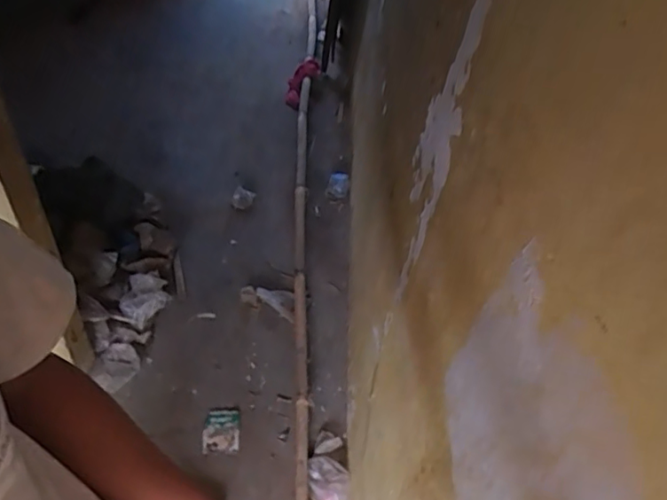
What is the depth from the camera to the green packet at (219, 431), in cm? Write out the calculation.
Edges: (221, 408), (221, 453)
Real size parallel to the image plane ≈ 12.1 cm
Size in pixels = 453 - 408 = 45 px
Focal length ≈ 580 px
Distance from the camera = focal length × real size / size in pixels = 580 × 12.1 / 45 = 156.0 cm
